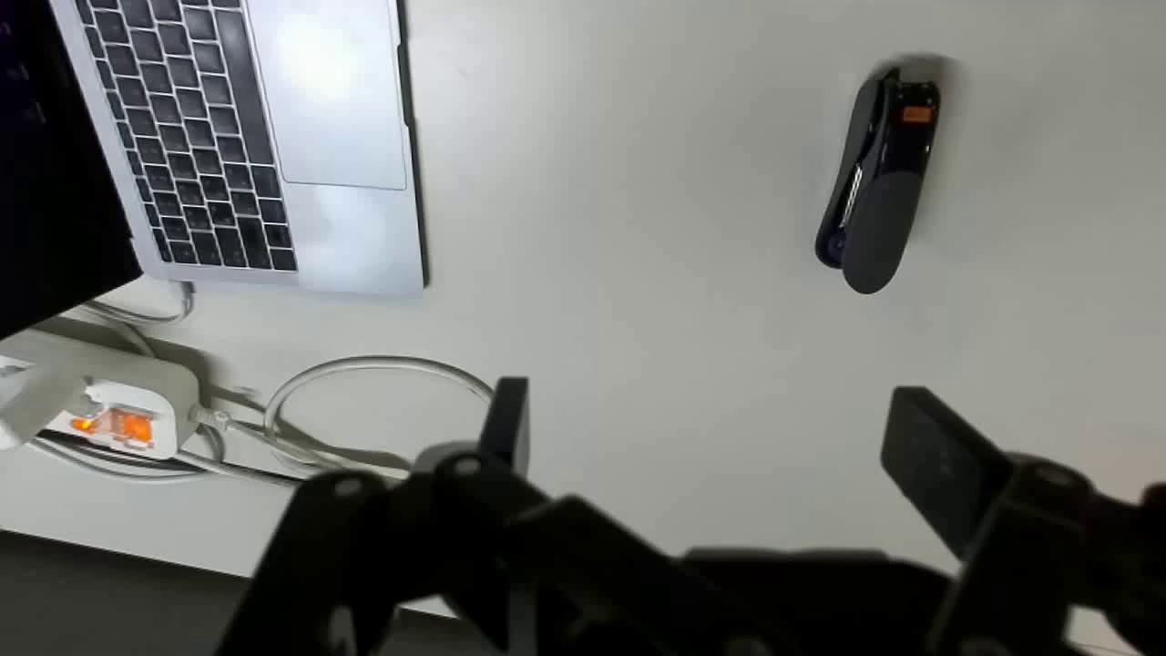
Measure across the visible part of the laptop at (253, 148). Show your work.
True span ≈ 21.5 cm
Edges: (100, 148), (414, 148)
Apparent span = 414 − 100 = 314 px
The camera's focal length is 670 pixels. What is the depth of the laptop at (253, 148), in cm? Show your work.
Depth = focal length × true span / apparent span = 670 × 21.5 / 314 = 45.9 cm
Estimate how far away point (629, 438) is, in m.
0.597
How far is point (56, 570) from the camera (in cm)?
73.0
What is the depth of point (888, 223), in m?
0.409
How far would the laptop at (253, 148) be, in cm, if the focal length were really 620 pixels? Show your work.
Depth = focal length × true span / apparent span = 620 × 21.5 / 314 = 42.5 cm
